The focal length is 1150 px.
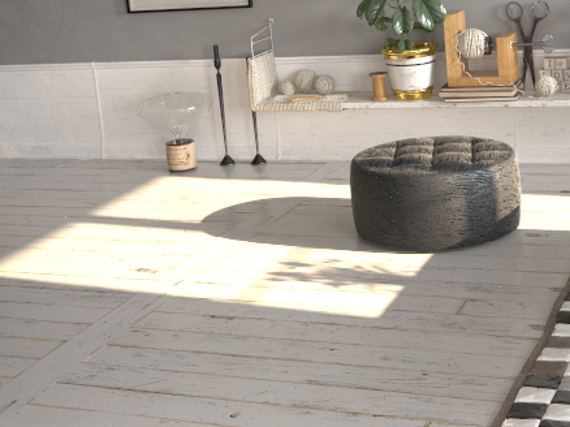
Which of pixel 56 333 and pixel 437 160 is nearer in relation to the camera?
pixel 56 333

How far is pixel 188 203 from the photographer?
5877mm

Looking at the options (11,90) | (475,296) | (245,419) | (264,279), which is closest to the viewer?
(245,419)

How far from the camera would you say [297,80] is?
20.6 feet

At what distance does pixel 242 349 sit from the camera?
3.99m

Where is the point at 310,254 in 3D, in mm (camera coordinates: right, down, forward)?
(107, 168, 4910)

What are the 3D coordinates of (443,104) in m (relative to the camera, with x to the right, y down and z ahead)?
(0.80, -0.55, 5.82)

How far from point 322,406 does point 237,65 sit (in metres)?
3.38

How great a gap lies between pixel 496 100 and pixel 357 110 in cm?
93

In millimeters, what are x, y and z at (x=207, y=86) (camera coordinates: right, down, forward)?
(-452, -738, 6682)

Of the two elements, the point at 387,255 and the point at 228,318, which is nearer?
the point at 228,318

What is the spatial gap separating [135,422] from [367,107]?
285cm

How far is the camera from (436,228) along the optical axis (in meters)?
4.70

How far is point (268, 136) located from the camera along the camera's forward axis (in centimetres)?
661

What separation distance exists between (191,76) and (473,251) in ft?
8.36

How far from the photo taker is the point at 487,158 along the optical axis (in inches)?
189

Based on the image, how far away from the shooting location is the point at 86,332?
429cm

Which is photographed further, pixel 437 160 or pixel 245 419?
pixel 437 160

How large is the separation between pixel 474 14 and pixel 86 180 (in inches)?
93.1

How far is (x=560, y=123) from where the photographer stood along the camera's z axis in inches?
233

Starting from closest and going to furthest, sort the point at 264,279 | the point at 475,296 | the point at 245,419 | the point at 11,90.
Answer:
the point at 245,419, the point at 475,296, the point at 264,279, the point at 11,90

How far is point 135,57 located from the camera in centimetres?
682

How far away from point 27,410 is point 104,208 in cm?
233
